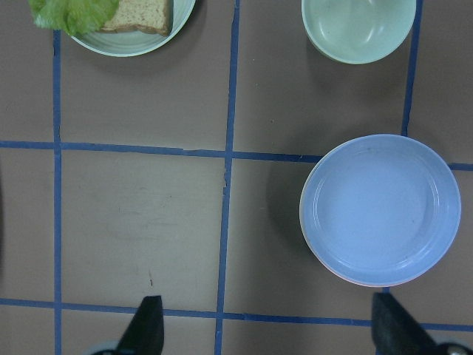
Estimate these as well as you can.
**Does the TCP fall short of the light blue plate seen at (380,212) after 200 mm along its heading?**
Yes.

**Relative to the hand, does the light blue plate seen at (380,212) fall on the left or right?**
right

